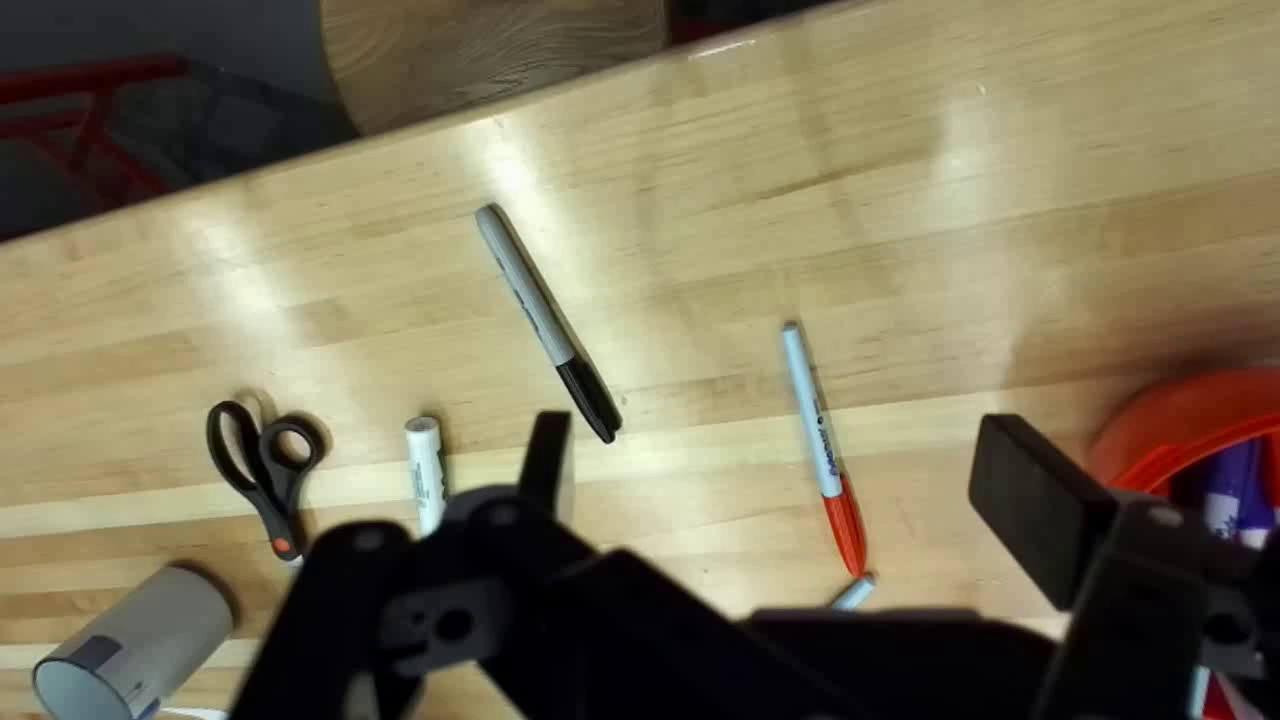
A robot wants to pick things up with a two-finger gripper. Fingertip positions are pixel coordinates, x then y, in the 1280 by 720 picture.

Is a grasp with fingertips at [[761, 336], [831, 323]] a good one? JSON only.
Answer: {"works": false, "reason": "off_balance"}

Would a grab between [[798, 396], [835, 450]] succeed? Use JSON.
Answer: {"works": false, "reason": "too_narrow"}

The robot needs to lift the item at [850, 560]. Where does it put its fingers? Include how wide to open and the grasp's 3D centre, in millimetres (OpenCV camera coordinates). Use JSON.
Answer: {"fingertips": [[796, 473], [863, 464]], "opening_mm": 33, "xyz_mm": [96, 55, 371]}

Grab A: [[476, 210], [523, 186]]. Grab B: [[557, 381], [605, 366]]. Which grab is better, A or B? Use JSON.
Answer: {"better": "B", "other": "off_balance"}

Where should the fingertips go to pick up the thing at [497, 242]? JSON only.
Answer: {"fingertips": [[527, 340], [578, 314]]}

